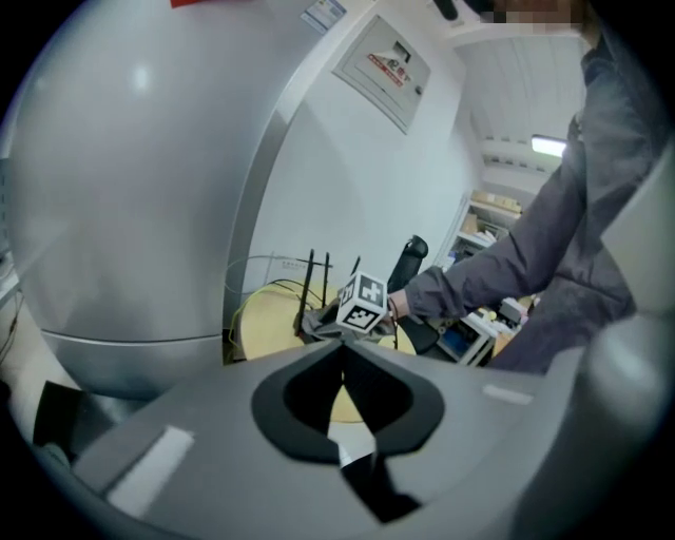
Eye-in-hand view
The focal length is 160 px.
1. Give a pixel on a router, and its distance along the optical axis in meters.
(315, 321), 0.378 metres
